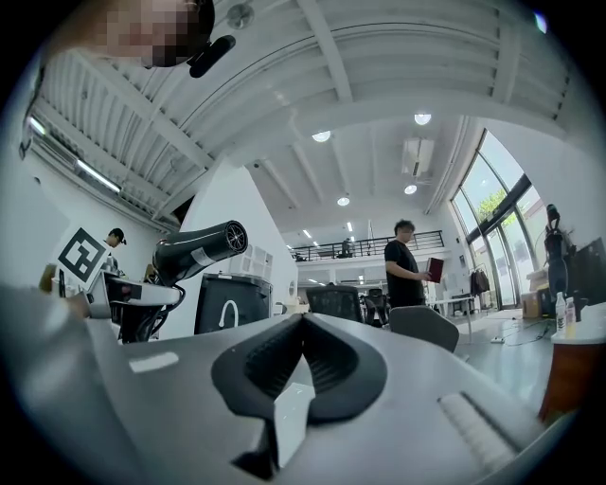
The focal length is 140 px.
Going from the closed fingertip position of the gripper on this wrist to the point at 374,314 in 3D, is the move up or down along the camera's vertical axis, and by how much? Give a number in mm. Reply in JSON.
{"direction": "down", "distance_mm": 1587}

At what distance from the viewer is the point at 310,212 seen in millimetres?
7015

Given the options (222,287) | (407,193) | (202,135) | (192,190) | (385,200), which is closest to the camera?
(222,287)

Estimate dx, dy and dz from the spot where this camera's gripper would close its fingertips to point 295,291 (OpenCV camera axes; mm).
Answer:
(-284, 1630, 4666)

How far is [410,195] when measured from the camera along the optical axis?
17.610 ft

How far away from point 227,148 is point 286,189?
479.3 cm

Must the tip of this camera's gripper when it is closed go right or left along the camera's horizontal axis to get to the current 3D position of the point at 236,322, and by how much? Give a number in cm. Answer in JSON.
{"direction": "left", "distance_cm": 34.8}

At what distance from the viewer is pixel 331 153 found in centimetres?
465.0

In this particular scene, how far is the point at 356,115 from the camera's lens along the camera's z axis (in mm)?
994

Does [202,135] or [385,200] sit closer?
[202,135]

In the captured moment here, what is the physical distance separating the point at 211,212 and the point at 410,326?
1.79 meters

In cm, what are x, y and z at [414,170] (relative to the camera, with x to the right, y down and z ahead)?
(369.3, -240.8, 380.5)

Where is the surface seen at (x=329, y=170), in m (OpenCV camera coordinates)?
(1.020, -2.888, 5.279)

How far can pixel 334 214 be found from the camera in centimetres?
663.4

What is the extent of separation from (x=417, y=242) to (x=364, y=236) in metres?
2.40

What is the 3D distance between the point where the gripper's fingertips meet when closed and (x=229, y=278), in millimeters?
1132

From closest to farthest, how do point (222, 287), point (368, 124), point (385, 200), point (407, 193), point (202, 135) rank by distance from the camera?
1. point (222, 287)
2. point (202, 135)
3. point (368, 124)
4. point (407, 193)
5. point (385, 200)

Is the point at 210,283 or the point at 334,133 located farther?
the point at 334,133

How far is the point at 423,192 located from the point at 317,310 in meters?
7.11

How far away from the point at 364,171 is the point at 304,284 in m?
5.58

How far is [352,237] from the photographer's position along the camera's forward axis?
672.0 cm

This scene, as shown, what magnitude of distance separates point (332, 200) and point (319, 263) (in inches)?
119.42

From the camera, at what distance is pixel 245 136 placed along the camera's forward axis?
142.2cm

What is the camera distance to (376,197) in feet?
19.68

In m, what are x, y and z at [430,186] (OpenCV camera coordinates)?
(5.360, -2.403, 4.672)

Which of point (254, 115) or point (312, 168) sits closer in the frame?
point (254, 115)

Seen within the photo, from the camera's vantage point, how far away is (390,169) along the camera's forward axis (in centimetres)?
469.2
